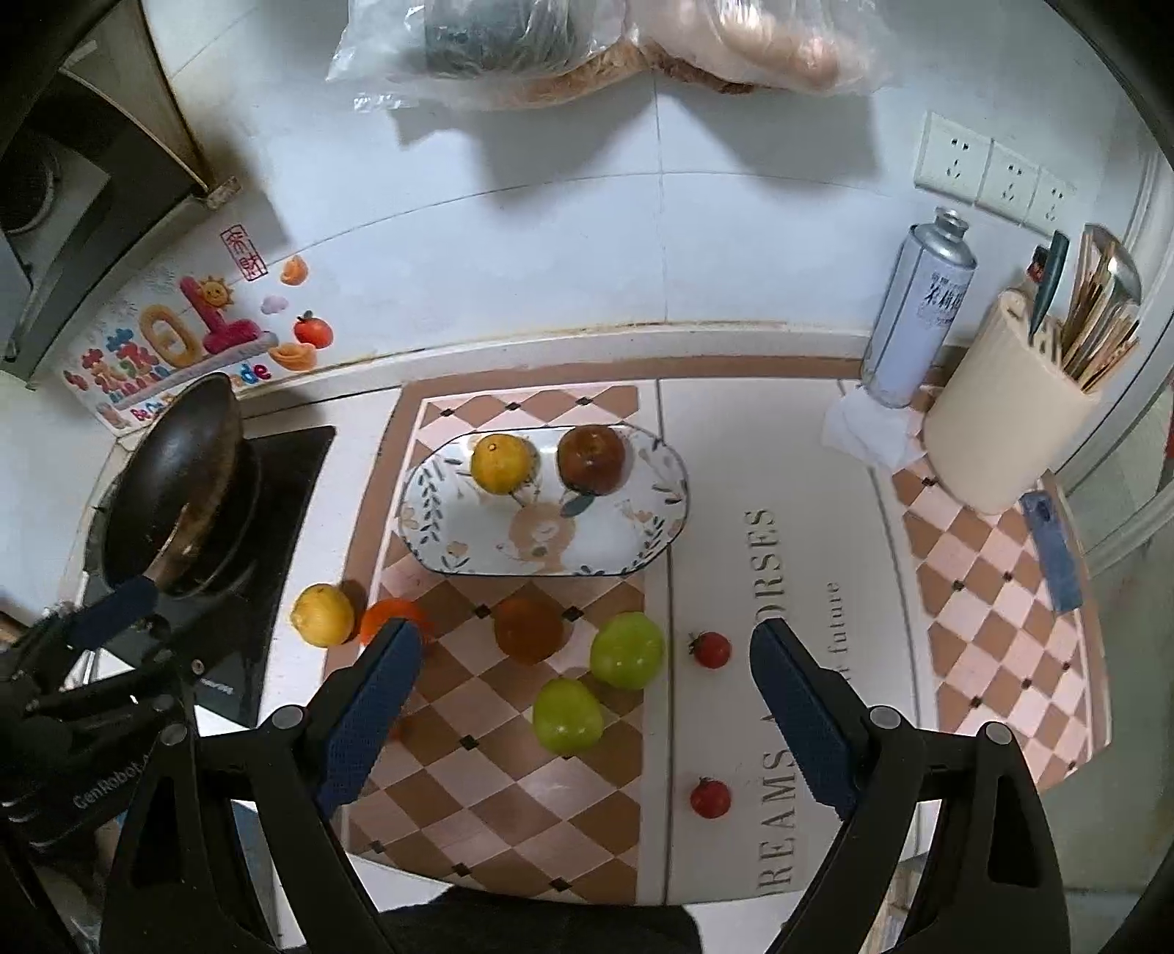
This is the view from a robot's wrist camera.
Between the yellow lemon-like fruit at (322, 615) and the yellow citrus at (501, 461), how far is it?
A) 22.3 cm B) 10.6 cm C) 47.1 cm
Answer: A) 22.3 cm
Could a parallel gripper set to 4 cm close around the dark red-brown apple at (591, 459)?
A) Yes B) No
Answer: B) No
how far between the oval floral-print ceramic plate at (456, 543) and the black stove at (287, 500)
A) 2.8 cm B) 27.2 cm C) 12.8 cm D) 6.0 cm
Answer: B) 27.2 cm
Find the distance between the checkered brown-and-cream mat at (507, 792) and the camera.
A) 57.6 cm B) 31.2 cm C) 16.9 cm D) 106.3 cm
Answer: B) 31.2 cm
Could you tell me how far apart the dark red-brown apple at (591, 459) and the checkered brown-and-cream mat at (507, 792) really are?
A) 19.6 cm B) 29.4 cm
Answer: B) 29.4 cm
